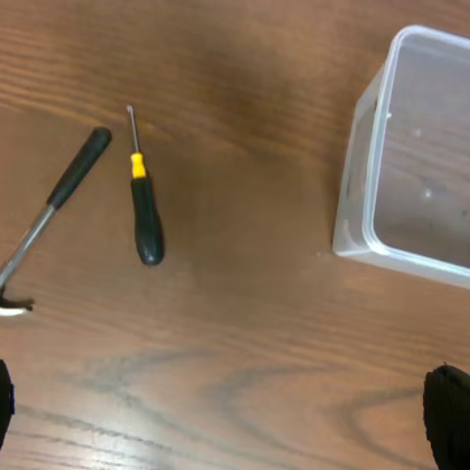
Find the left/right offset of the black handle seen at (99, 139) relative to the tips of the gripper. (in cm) left 10.7 cm
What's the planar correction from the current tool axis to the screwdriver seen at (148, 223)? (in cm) left 6.1 cm; down 7.8 cm
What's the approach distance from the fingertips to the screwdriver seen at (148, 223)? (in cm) 25.9 cm
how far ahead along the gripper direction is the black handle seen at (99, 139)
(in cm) 30.5 cm
